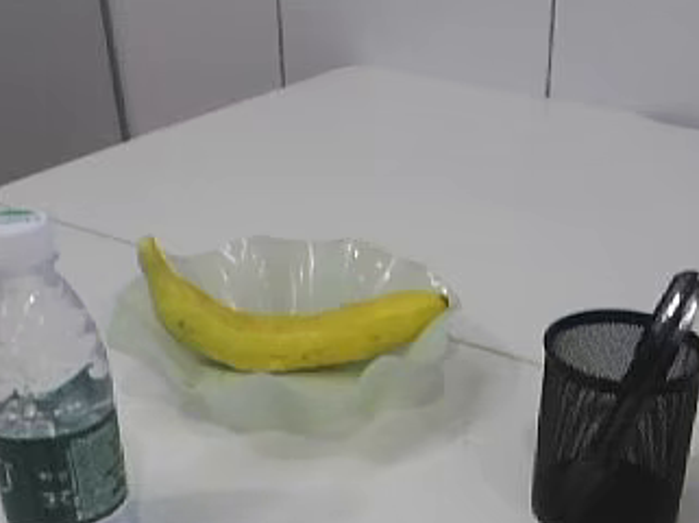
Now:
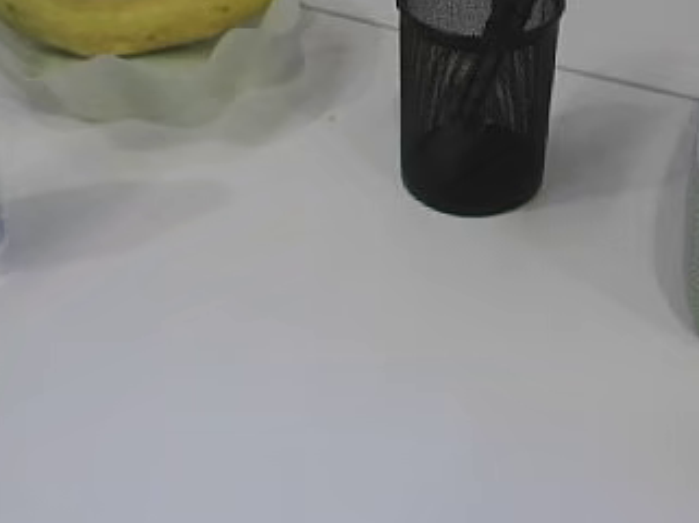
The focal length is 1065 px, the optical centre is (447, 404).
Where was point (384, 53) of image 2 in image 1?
[522, 385]
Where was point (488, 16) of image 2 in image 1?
[632, 361]
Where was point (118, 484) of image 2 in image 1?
out of view
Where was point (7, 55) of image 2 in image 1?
[171, 366]
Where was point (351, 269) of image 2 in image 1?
out of view
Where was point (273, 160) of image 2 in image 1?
[405, 479]
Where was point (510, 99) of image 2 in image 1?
[650, 440]
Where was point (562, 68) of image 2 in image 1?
out of view
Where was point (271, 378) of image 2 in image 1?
out of view
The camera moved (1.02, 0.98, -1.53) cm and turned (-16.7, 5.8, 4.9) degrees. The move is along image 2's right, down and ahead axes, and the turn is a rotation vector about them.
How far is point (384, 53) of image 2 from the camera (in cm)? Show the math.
Same point in image 1: (522, 385)
Lens distortion: small
Without the rotation = (522, 385) rotated by (16.7, -5.8, -4.9) degrees = (399, 62)
Shift in x = 399 - 384 = 15 px
Pixels from centre = 399 - 447 = -48 px
Depth = (focal length * move right - pixels from centre * move ahead) / shift = (1065 * 1.02 - (-48) * (-1.53)) / 15 = (1086.3 - 73.44) / 15 = 1012.86 / 15 = 67.5 cm
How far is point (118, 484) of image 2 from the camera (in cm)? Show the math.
Same point in image 1: out of view, so can't triangulate
Estimated depth ~ 44.8 cm
